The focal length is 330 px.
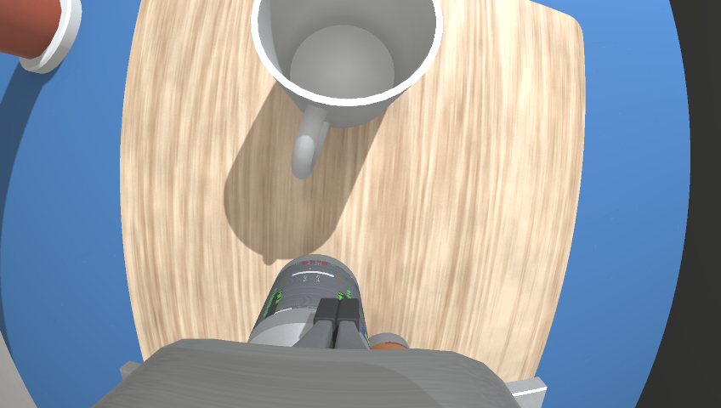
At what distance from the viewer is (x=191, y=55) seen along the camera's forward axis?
21.5cm

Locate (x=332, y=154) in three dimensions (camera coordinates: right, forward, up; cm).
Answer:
(-2.1, 23.6, 3.6)

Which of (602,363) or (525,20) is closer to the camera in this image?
(525,20)

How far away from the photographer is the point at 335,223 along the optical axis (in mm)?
244

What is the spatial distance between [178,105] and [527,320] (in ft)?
1.183

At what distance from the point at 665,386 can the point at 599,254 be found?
0.410 meters

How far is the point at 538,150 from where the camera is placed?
24.8cm

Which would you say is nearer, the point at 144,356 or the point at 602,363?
the point at 144,356

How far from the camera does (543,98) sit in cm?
24.1

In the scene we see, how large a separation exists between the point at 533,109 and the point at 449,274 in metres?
0.157

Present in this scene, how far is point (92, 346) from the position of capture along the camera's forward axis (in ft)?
0.803

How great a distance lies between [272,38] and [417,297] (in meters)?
0.216

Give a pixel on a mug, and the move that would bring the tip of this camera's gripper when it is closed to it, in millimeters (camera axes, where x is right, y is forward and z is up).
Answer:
(343, 59), offset (-4, 87, 155)

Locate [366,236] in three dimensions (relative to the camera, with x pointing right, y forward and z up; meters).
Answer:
(0.004, 0.247, -0.025)

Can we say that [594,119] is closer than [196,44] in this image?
No

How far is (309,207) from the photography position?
240 mm

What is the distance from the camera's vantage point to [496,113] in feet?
0.788

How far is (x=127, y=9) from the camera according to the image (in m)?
0.201
